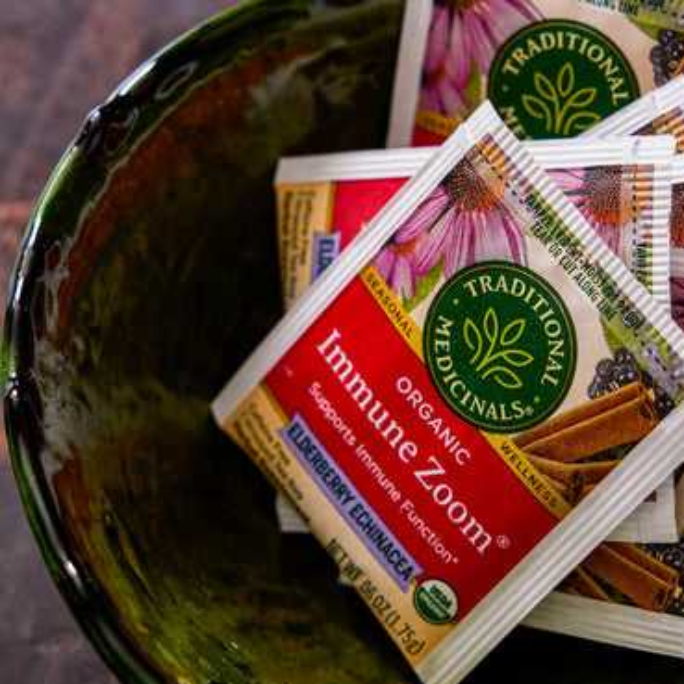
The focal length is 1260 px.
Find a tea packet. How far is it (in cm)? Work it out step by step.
Pixel: (468, 399)
Opposite edges: (406, 655), (529, 154)
Size in the image = √((529 − 406)² + (655 − 154)²) = 516 px
Physical size ≈ 8.1 cm
Depth = focal length × physical size / size in the image = 1260 × 8.1 / 516 = 19.8 cm
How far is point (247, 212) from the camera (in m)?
0.216
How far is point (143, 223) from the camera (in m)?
0.197
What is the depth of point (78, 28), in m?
0.245
